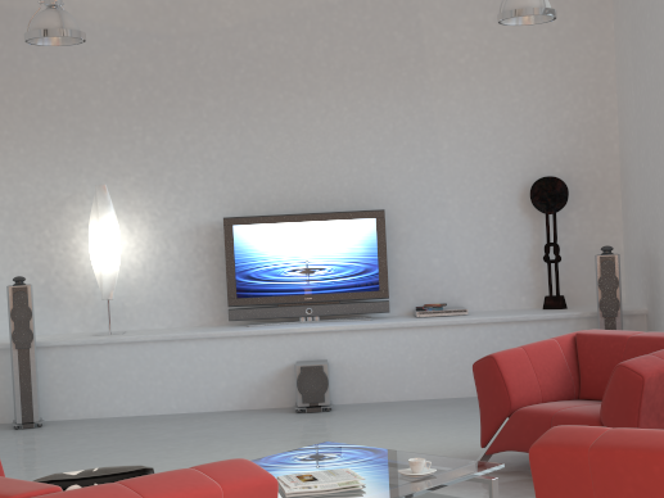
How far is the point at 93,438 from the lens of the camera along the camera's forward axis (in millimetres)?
8288

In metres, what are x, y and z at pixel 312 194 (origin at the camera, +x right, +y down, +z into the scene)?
(-0.16, -0.47, 9.81)

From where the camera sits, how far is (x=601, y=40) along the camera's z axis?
32.2 feet

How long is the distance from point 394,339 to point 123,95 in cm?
311

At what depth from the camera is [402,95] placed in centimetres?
981

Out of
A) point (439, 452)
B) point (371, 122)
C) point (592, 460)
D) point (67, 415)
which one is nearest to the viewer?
point (592, 460)

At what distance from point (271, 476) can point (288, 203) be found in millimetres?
6164

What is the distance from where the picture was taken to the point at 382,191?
9814 millimetres

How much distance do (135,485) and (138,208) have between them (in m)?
6.56

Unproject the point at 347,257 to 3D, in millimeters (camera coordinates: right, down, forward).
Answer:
(131, 71, 9577)

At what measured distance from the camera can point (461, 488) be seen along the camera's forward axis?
6.11 m

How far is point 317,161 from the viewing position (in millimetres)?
9798

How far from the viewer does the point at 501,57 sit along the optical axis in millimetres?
9809

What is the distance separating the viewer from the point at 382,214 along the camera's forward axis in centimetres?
957

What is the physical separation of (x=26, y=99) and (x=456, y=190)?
3.75 meters

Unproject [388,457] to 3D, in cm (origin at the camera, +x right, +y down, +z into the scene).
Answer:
(28, 103, 559)

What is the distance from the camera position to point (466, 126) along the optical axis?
982cm

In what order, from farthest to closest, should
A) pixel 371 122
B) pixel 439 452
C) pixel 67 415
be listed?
1. pixel 371 122
2. pixel 67 415
3. pixel 439 452

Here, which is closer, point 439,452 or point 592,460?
point 592,460

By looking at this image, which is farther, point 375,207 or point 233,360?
point 375,207

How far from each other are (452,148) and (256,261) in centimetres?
196

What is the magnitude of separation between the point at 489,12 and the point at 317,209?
226cm
